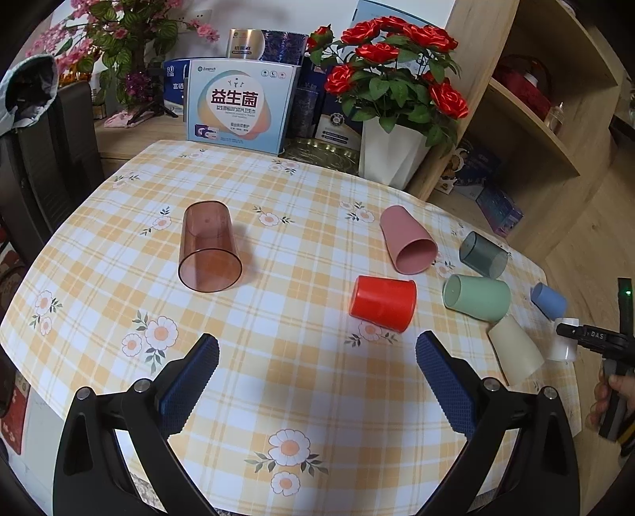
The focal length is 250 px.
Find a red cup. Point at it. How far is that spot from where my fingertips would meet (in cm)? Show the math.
Where the fingertips would meet: pixel (315, 327), depth ≈ 13.1 cm
Red cup: pixel (382, 301), depth ≈ 25.5 cm
Ahead = object depth - fingertip depth = 25.5 - 13.1 = 12.4 cm
Right of the fingertips ≈ 7.2 cm
Down from the fingertips ≈ 0.6 cm
Straight-line distance = √(ahead² + right² + down²) = √(12.4² + 7.2² + 0.6²) = 14.4 cm
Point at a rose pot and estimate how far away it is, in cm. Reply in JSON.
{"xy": [389, 158], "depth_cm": 47.1}
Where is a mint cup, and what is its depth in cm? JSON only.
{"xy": [479, 298], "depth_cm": 30.3}
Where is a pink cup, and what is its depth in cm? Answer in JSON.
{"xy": [397, 230], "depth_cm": 35.1}
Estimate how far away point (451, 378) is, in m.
0.074
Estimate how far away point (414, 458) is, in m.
0.186
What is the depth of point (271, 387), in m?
0.215
